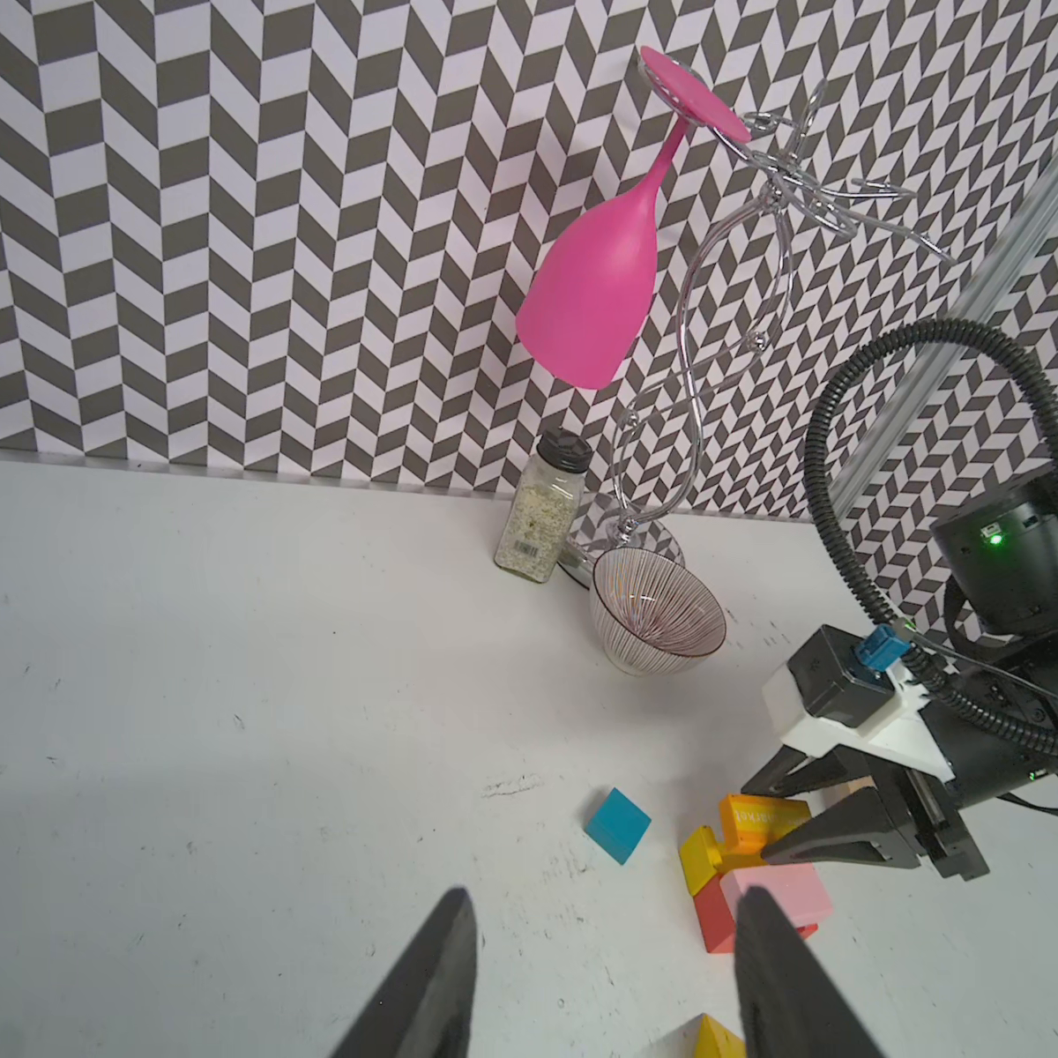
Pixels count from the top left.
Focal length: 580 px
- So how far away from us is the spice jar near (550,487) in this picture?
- ~0.461 m
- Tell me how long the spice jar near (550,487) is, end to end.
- ~0.120 m
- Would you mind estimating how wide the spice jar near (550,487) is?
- ~0.051 m
